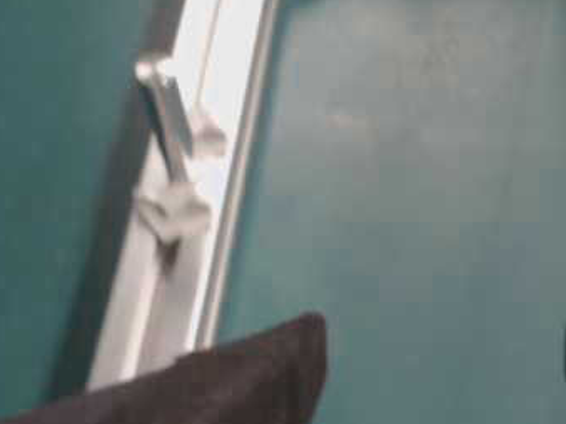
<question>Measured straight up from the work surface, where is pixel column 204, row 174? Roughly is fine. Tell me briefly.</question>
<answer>Its height is 3 centimetres.</answer>
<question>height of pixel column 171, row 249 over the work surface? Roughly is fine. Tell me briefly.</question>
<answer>It's 2 centimetres up.</answer>
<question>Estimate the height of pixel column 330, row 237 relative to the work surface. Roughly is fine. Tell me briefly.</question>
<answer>It's 0 centimetres up.</answer>
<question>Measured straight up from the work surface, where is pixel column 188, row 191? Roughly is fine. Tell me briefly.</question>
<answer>Its height is 3 centimetres.</answer>
